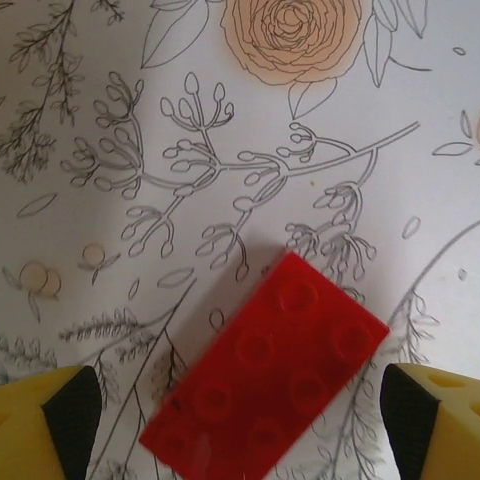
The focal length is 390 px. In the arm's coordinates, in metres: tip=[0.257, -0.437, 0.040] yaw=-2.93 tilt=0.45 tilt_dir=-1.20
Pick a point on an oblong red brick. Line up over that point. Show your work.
Oblong red brick: at (269, 375)
Where the gripper would land: (240, 380)
Error right in the image ≈ 0.007 m
Error up in the image ≈ 0.001 m
Image right, in the arm's axes = (cos(yaw), sin(yaw)) = (cos(-2.93), sin(-2.93)) = (-0.978, -0.210)
Image up, in the arm's axes = (-sin(yaw), cos(yaw)) = (0.210, -0.978)
Move = error right × image right + error up × image up = 0.007 × (-0.978, -0.210) + 0.001 × (0.210, -0.978) = (-0.007, -0.002) m
New position = tip + move = (0.257, -0.437) + (-0.007, -0.002) = (0.250, -0.439) m
Length of the move = √((-0.007)² + (-0.002)²) = 0.007 m
Lined up already (within 0.02 m)? 0.007 < 0.02, so yes
